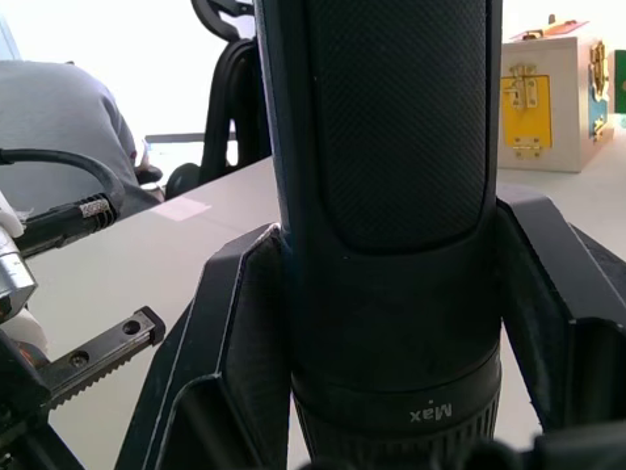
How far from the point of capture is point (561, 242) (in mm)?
69

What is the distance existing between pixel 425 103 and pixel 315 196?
0.065 ft

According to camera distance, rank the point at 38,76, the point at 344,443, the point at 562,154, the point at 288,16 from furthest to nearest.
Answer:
the point at 38,76
the point at 562,154
the point at 344,443
the point at 288,16

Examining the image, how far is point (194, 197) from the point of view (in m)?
0.689

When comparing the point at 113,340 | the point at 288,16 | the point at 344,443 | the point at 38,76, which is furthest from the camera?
the point at 38,76

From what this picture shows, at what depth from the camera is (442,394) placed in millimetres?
85

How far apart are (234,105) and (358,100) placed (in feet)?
3.038

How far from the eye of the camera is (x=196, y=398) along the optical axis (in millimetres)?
63

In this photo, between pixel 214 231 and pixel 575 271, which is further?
pixel 214 231

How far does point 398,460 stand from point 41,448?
0.112 m

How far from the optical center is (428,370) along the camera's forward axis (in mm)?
83

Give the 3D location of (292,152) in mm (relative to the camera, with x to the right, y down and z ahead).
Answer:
(-3, -12, 72)

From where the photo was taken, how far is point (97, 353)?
0.571 feet

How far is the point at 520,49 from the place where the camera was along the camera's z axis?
0.498 meters

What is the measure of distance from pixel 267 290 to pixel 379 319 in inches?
0.75

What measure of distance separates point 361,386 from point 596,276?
4.0cm

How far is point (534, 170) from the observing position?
0.539 meters

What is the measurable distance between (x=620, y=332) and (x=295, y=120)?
0.157 feet

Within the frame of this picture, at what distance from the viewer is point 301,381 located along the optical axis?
91mm

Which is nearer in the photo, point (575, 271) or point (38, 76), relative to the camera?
point (575, 271)

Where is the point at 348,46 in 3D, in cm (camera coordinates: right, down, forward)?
(0.4, -2.4, 6.4)

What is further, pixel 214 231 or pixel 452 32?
pixel 214 231

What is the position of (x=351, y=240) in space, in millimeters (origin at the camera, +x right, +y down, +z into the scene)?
(6, 1, 74)
